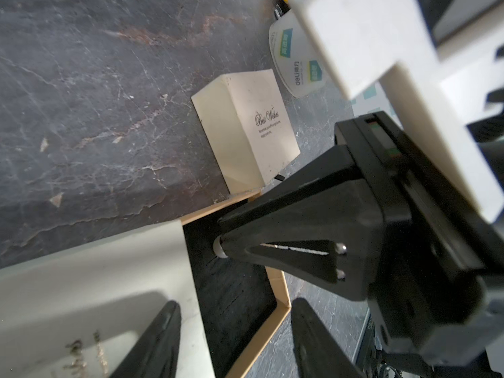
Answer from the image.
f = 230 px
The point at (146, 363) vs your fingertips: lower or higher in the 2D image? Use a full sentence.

The point at (146, 363) is lower in the 2D image.

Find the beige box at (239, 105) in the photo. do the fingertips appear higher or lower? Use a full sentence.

In the photo, the fingertips appear lower than the beige box at (239, 105).

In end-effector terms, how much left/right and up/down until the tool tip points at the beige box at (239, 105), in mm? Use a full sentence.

Pointing the fingers straight at the beige box at (239, 105) calls for a shift of 4 mm to the right and 64 mm up.

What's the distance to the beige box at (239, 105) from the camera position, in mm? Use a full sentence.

Measured from the camera, the beige box at (239, 105) is 158 mm away.

